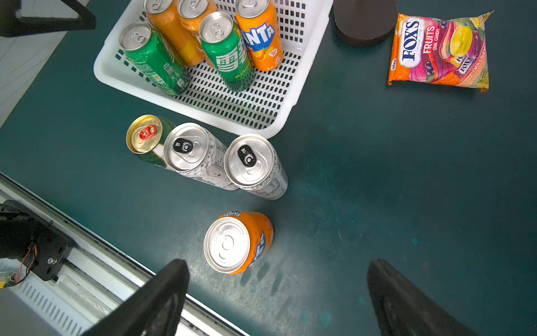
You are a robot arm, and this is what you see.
> For someone facing the lens head-on, which arm, left or right, could reach the green can at pixel (148, 50) without crossing their body?
right
> Sweeping a ruler's edge top-to-bottom across the picture, which object does it meet first, the green can at pixel (148, 50) or the drink can at pixel (239, 236)?
the green can
> Someone faces the lens and wants the green can at pixel (148, 50). Starting from the orange Fanta can at pixel (256, 12), which way should they reach, their left or right?
right
